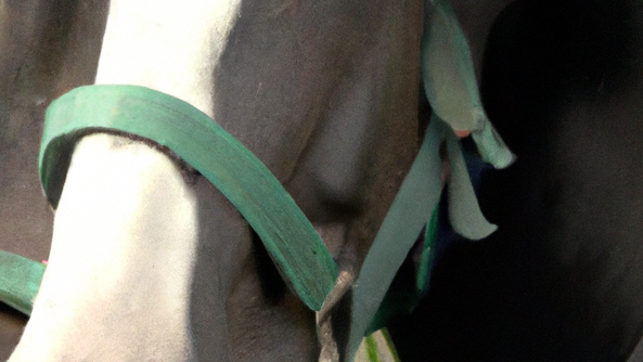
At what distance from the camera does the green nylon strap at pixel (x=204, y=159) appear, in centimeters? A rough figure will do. Maybe 125 cm.
